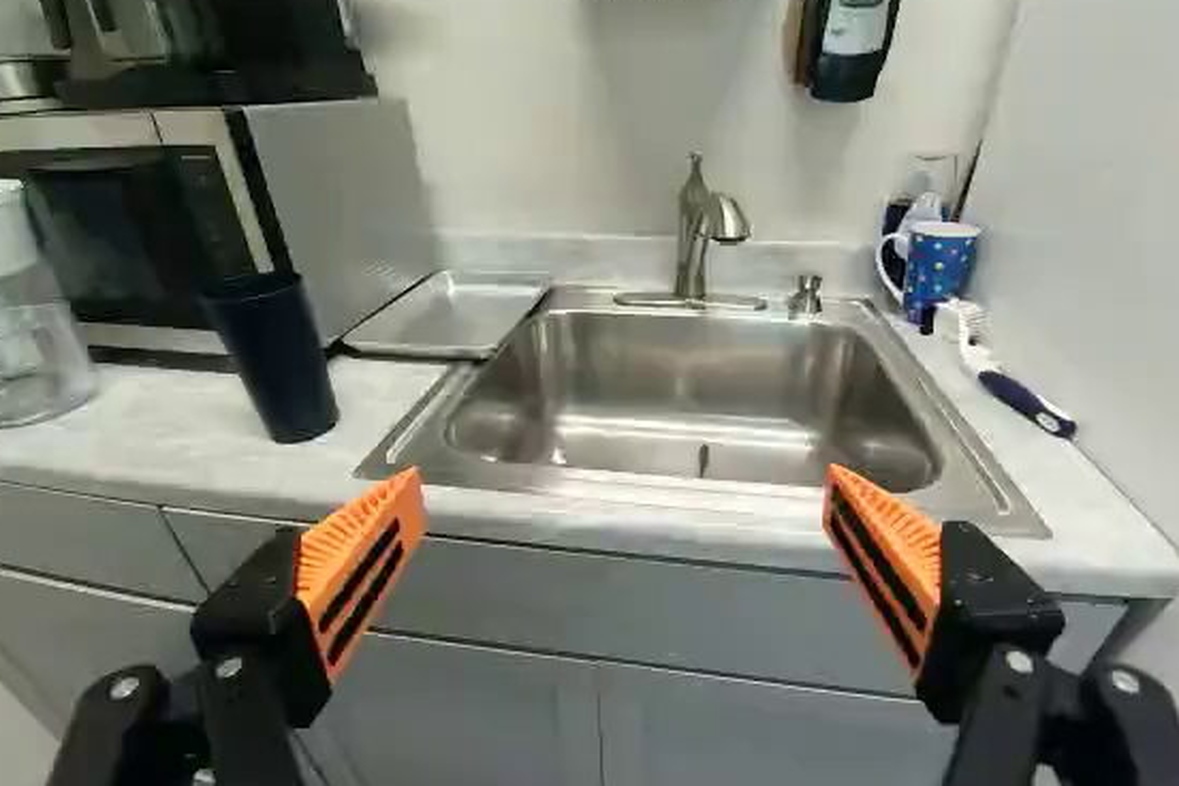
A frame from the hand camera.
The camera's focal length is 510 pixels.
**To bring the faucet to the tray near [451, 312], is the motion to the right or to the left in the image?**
left

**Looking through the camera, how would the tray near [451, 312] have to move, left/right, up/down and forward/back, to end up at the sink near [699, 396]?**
right by 16.4 inches, down by 5.5 inches and forward by 1.6 inches

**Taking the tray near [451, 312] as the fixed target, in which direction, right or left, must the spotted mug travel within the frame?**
left

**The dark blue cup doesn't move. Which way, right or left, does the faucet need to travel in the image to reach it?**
left

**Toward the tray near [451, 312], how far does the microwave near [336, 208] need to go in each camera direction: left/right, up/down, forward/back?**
right by 4.0 inches, down by 4.9 inches and forward by 6.3 inches

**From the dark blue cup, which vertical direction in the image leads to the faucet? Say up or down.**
up

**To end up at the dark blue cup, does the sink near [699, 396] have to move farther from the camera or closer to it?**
closer

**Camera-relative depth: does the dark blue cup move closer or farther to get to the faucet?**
farther

